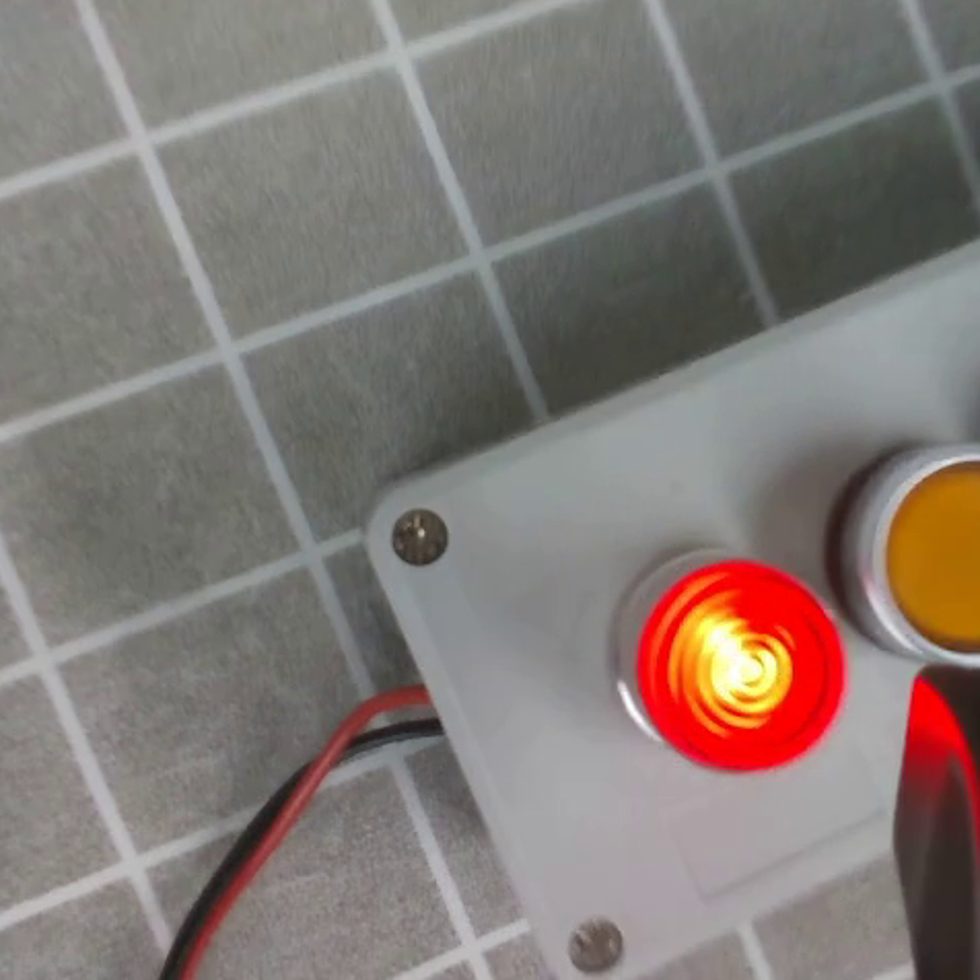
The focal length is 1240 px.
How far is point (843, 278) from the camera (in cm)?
23.7
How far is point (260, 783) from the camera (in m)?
0.221
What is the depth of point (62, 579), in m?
0.216
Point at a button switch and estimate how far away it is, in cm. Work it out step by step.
Position in the image: (740, 659)
Endpoints: (652, 605), (827, 732)
Size in the image = sqrt((827 - 652)^2 + (732 - 605)^2) = 216 px
True size: about 2.6 cm
Depth = focal length * true size / size in the image = 1240 * 2.6 / 216 = 14.9 cm
